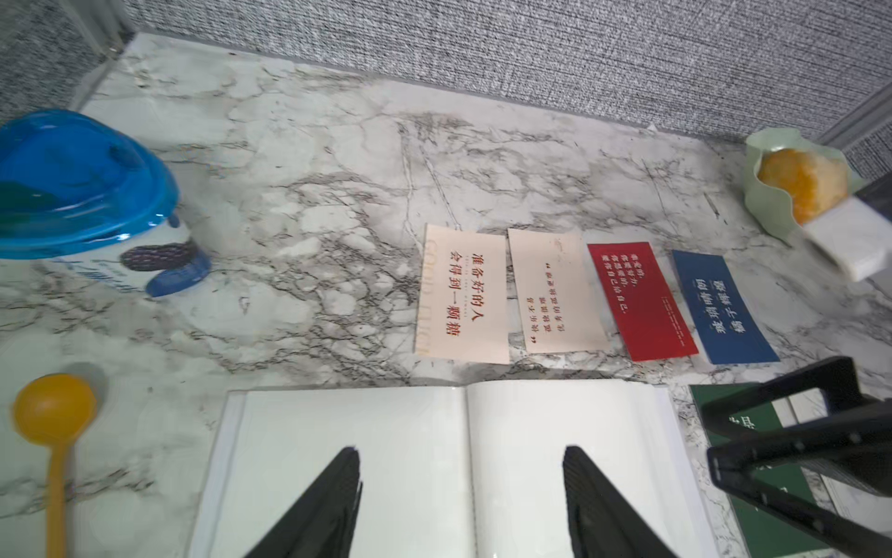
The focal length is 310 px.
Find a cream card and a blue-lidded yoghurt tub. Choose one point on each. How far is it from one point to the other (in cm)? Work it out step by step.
Cream card: at (462, 301), depth ~ 31.5 cm
Blue-lidded yoghurt tub: at (88, 192), depth ~ 18.3 cm
Gap in the image plane ~ 23.4 cm
Depth gap = 31.5 - 18.3 = 13.2 cm
Straight-line distance = sqrt(gap in the image plane**2 + depth gap**2) = sqrt(23.4**2 + 13.2**2) = 26.9 cm
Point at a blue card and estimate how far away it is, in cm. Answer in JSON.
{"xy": [735, 343], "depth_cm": 35.9}
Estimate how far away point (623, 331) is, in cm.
33.7
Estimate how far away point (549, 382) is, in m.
0.271
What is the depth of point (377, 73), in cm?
44.0
